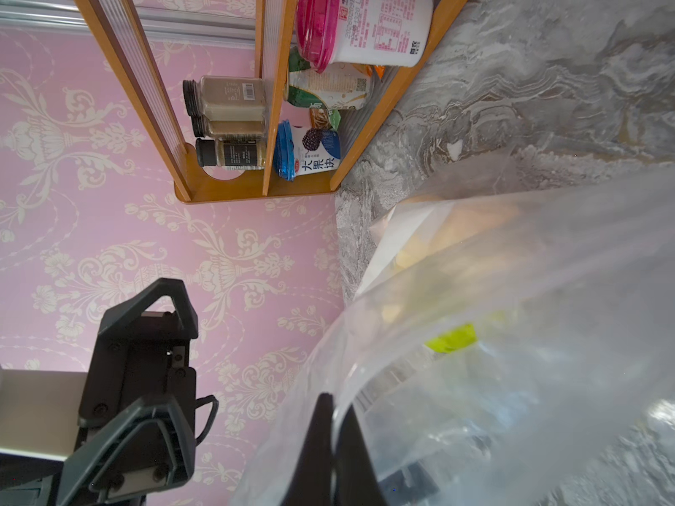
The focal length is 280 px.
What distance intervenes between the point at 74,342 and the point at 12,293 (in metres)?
0.133

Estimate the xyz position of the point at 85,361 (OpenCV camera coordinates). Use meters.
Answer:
(-0.507, 0.203, 0.561)

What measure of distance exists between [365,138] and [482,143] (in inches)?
7.48

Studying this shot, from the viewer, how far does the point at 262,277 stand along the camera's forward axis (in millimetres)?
666

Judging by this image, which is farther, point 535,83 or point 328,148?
point 328,148

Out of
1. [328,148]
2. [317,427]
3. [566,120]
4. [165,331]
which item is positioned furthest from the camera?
[328,148]

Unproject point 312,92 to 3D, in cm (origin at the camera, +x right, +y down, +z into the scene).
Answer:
(-3.2, -18.9, 35.4)

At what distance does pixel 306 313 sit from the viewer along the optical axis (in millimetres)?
711

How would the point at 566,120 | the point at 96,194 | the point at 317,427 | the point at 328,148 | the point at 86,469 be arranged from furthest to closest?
the point at 96,194 → the point at 328,148 → the point at 566,120 → the point at 86,469 → the point at 317,427

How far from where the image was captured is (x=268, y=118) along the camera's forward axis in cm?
36.1

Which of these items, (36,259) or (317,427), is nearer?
(317,427)

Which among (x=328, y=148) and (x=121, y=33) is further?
(x=328, y=148)

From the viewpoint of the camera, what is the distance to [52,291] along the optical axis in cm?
53.2

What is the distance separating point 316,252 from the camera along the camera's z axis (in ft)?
2.318

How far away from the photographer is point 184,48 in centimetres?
58.0

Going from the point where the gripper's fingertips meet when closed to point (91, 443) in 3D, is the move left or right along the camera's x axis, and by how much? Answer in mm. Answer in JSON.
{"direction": "left", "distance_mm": 129}

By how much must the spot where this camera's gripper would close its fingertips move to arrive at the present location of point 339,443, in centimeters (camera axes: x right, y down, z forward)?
(0.2, -0.4, -2.4)

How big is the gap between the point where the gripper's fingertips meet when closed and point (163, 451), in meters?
0.146

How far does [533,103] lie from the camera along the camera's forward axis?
208 mm

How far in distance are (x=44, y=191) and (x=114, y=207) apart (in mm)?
114

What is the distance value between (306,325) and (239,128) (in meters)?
0.454

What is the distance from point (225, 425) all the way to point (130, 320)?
23.04 inches

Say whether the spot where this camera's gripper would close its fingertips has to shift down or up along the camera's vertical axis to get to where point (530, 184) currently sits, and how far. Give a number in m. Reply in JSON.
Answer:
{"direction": "up", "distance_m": 0.097}

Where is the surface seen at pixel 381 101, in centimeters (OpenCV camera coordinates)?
(5.5, -17.9, 35.8)

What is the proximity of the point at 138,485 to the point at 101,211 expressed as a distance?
1.834 feet

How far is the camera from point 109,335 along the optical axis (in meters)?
0.202

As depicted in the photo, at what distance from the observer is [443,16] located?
0.804ft
